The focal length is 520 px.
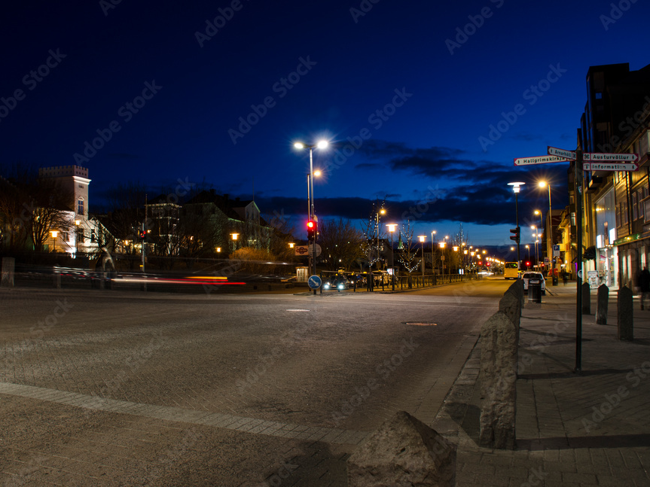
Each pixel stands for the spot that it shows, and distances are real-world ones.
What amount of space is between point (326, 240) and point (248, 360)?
197ft

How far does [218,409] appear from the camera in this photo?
18.3 ft

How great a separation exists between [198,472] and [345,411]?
2.12 metres

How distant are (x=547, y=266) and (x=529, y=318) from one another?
54836 millimetres

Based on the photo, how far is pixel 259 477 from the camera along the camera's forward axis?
12.5ft

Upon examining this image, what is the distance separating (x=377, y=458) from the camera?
2303 millimetres

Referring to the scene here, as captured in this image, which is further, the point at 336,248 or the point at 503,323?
the point at 336,248

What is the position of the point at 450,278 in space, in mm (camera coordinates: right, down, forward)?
(14634, 4132, 60904)

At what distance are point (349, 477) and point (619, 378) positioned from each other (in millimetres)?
5996

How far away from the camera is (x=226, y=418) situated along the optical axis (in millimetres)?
5260

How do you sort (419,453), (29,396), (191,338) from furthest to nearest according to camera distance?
1. (191,338)
2. (29,396)
3. (419,453)

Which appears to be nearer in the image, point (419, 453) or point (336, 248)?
point (419, 453)

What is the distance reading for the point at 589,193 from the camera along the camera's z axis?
51013 millimetres

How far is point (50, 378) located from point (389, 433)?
6.07m

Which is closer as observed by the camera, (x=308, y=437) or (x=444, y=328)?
(x=308, y=437)

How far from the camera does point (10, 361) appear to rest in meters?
7.87

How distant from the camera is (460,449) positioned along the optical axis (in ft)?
14.1

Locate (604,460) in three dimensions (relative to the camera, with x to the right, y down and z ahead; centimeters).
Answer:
(213, 166, 401)

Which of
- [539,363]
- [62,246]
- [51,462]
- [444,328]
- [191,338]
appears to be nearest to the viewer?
[51,462]

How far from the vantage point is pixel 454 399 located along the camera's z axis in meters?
6.00

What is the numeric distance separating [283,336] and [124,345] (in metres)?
3.32

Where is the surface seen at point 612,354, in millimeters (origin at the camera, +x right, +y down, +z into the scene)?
(4826, 1860, 8824)

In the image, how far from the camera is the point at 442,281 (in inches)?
2222
